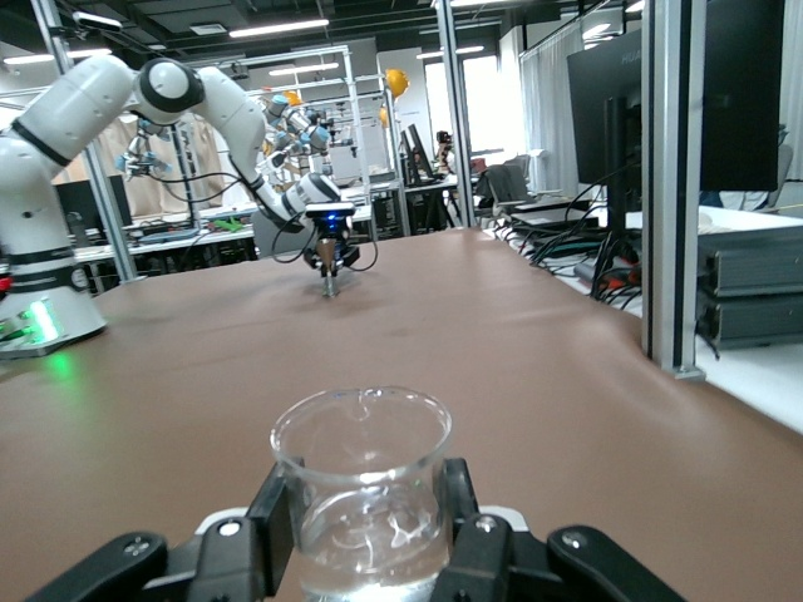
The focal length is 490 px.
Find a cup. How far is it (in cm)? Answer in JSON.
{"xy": [358, 454], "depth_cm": 16.7}
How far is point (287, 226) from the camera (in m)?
1.167
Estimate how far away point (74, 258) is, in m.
0.975
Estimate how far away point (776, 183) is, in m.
0.796
